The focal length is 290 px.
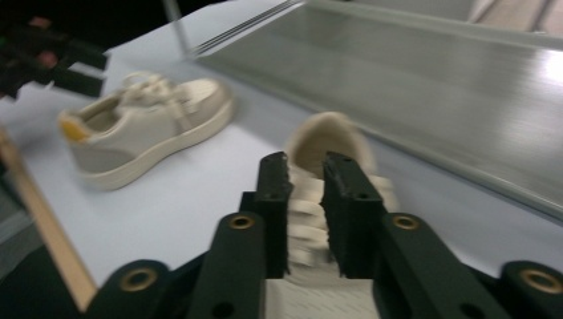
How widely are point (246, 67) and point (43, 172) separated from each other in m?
0.26

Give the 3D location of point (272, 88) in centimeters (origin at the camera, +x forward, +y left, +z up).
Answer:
(34.2, 1.0, 8.4)

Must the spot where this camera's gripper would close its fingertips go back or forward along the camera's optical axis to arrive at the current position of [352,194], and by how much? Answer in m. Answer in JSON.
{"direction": "back", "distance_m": 0.038}

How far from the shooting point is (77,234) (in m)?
0.24

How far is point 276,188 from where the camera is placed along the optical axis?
8.0 centimetres

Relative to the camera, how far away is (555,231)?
192mm

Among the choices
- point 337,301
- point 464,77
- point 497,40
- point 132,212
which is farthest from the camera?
point 497,40

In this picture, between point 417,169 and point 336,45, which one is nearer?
point 417,169

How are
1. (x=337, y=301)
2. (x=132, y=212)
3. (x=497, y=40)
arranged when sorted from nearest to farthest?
(x=337, y=301) → (x=132, y=212) → (x=497, y=40)

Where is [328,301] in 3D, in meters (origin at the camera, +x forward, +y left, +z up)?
(0.180, -0.030, -0.089)

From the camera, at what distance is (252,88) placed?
0.35m

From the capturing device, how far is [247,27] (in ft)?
1.56

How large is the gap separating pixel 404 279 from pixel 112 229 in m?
0.25

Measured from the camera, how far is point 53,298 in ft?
0.88

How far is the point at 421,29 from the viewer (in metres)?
0.40

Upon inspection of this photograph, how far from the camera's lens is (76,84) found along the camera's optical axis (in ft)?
0.89

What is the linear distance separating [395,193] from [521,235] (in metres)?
0.08

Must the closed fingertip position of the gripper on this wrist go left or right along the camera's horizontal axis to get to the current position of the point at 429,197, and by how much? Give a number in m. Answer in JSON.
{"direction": "right", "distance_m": 0.106}

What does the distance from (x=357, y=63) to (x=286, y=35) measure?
0.14 meters

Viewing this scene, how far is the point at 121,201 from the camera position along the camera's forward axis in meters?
0.26

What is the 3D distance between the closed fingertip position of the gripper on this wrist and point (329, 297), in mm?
108

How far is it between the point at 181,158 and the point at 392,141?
201mm

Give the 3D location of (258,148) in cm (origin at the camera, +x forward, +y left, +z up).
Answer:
(28.1, 2.2, 1.1)

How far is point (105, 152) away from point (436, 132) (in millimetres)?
297

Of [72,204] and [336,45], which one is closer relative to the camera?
[72,204]

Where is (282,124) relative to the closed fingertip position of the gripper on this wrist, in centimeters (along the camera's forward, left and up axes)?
(18.9, 0.8, 4.3)

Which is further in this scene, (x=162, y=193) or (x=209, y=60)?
(x=209, y=60)
